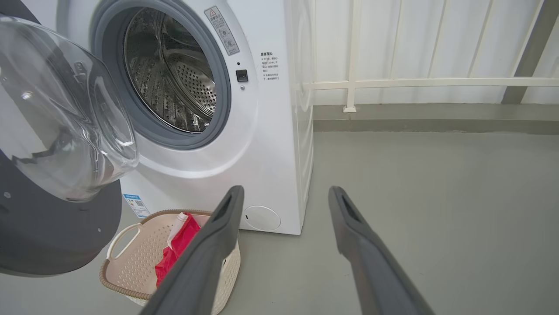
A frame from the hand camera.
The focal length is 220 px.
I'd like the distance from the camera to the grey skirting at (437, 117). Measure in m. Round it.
1.07 m

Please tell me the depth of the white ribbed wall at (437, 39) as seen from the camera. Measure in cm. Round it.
98 cm

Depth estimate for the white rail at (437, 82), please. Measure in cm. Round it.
109 cm

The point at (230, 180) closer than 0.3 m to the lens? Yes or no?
no

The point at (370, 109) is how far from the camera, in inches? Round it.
50 in

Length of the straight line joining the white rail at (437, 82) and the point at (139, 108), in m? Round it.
1.35 m

